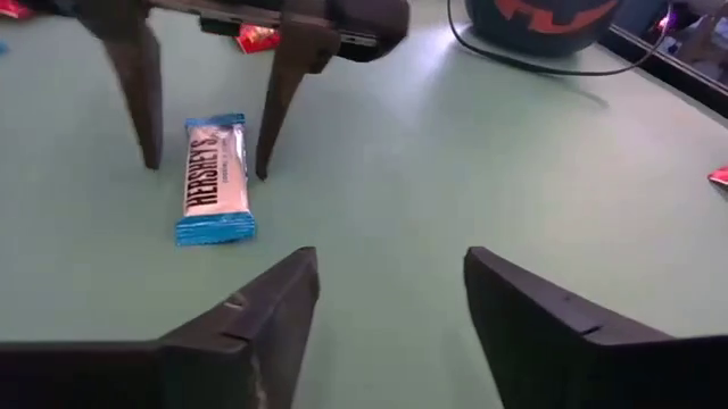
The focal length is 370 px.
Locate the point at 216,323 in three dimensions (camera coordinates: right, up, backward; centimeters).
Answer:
(-2.5, -2.0, -6.3)

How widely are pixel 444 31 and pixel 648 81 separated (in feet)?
0.73

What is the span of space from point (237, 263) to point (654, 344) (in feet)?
0.47

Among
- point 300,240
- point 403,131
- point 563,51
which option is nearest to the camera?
point 300,240

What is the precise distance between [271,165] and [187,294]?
8.5cm

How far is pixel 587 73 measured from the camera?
357 millimetres

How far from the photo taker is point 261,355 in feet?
0.20

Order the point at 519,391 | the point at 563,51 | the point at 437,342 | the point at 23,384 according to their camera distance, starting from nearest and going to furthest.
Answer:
the point at 23,384
the point at 519,391
the point at 437,342
the point at 563,51

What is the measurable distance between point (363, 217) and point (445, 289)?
0.05 m

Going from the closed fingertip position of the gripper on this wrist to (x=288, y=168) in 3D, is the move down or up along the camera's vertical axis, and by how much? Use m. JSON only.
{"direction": "up", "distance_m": 0.039}

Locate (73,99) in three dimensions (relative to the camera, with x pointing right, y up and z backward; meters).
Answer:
(-0.170, 0.063, -0.216)

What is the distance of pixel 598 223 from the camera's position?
0.22 meters

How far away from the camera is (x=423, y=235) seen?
0.610ft

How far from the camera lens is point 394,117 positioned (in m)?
0.26

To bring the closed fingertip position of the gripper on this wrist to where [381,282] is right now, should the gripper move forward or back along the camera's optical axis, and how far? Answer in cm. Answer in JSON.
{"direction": "forward", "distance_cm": 5.3}

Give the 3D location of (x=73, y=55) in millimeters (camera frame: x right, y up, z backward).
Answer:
(-197, 103, -250)

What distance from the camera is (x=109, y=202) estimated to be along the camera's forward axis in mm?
167

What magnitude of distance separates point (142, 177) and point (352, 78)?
17.2cm

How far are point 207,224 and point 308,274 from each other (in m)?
0.08

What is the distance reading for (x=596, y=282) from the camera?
18.4 cm

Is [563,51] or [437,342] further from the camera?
[563,51]

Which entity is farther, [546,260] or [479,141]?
[479,141]

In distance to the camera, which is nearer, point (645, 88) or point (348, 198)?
point (348, 198)

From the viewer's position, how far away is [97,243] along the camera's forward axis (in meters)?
0.15

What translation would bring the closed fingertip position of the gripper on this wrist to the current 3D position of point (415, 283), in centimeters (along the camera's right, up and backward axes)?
(1.3, -1.6, -5.6)

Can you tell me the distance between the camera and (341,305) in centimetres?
15.1

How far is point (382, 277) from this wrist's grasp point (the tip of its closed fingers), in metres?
0.06
